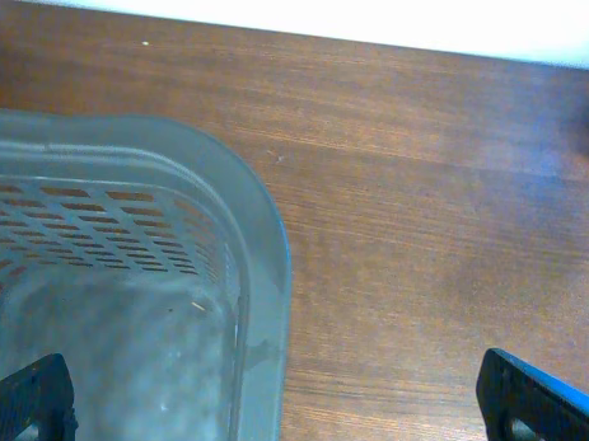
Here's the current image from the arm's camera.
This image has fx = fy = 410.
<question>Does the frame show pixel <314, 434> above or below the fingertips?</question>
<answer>below</answer>
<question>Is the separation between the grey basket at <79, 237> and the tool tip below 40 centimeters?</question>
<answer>yes</answer>
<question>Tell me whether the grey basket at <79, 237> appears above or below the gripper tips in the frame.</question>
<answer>above</answer>
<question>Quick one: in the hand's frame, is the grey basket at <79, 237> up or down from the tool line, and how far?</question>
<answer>down: 6.9 centimeters</answer>
